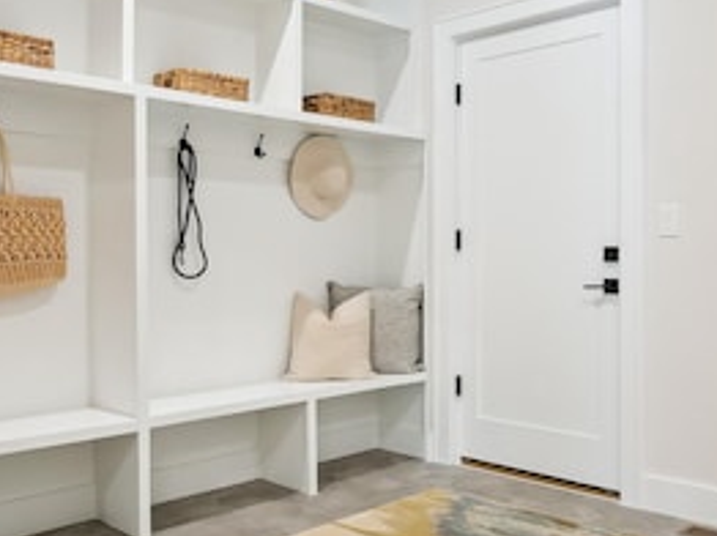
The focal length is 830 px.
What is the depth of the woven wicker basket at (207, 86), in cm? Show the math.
Opposite edges: (155, 74), (250, 90)
Real size ≈ 37.9 cm
Apparent size = √((250 − 155)² + (90 − 74)²) = 96 px
Depth = focal length × real size ÷ apparent size = 830 × 37.9 ÷ 96 = 327.7 cm
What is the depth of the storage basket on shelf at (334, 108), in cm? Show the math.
Opposite edges: (301, 100), (376, 111)
Real size ≈ 34.5 cm
Apparent size = √((376 − 301)² + (111 − 100)²) = 76 px
Depth = focal length × real size ÷ apparent size = 830 × 34.5 ÷ 76 = 376.8 cm
